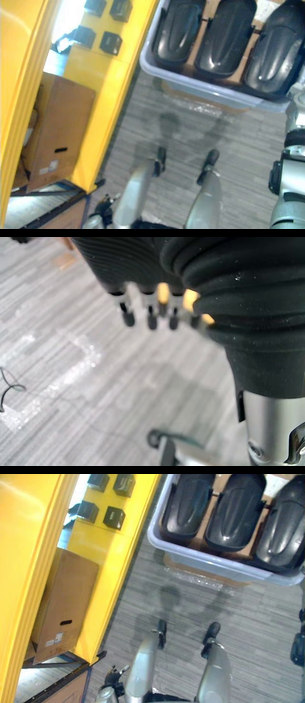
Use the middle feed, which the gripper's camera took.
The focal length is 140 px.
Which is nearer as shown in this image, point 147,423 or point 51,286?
point 147,423

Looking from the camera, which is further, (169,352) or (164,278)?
(169,352)

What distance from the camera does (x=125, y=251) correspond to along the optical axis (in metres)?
0.079

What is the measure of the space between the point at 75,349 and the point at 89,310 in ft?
0.703

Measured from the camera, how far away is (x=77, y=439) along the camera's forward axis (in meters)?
0.505

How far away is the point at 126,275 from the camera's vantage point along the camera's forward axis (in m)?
0.097

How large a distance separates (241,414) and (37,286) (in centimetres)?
106.0

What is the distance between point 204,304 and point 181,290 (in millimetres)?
49

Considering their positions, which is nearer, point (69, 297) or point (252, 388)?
point (252, 388)

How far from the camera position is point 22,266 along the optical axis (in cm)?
84.6

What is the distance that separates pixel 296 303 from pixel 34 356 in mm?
803

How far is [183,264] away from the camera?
0.070 meters

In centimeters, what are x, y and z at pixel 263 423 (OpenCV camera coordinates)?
(6.2, 3.9, 8.3)

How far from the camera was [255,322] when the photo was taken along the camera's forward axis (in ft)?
0.205

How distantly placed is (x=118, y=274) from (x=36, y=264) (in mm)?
1128

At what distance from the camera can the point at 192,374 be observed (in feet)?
1.904

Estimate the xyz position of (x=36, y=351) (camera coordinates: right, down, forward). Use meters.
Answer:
(-0.518, -0.018, 0.626)

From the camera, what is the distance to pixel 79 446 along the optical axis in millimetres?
497

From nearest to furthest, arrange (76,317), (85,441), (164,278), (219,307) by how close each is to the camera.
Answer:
(219,307) → (164,278) → (85,441) → (76,317)

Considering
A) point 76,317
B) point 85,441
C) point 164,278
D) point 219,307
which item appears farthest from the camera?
point 76,317

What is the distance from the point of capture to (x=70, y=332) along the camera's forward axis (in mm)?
662

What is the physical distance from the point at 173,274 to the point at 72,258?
107.4 cm

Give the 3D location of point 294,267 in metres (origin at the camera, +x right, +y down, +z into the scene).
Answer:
(0.046, -0.029, 0.047)
